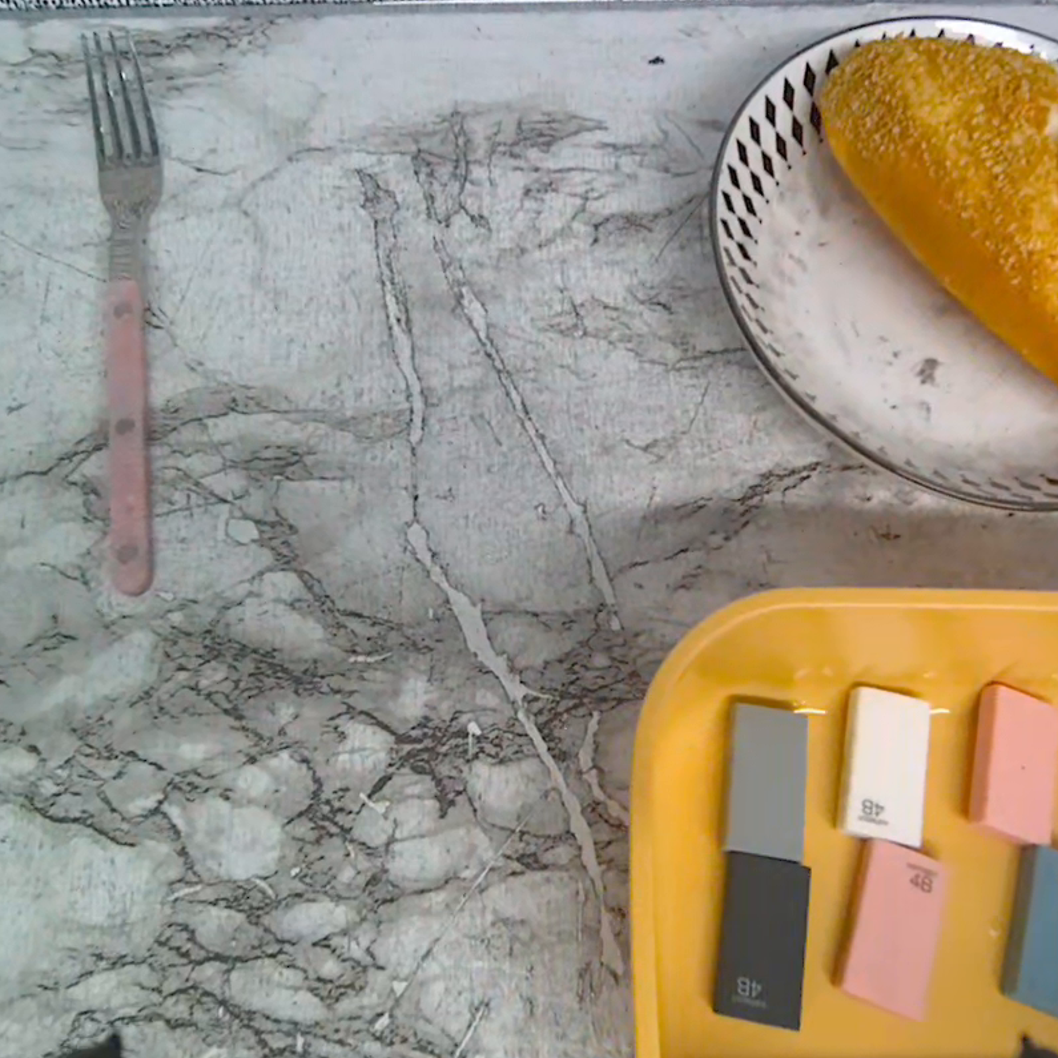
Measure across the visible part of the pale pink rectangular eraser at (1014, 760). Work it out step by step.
Real size: about 4.4 cm
Opposite edges: (1007, 838), (1021, 692)
Apparent size = sqrt((1021 - 1007)^2 + (838 - 692)^2) = 147 px
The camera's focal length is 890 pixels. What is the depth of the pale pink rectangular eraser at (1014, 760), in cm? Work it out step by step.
Depth = focal length * real size / apparent size = 890 * 4.4 / 147 = 26.6 cm
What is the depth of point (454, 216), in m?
0.359
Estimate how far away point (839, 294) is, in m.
0.346
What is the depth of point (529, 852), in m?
0.281
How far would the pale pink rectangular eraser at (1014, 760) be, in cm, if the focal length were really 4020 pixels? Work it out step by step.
Depth = focal length * real size / apparent size = 4020 * 4.4 / 147 = 120.3 cm
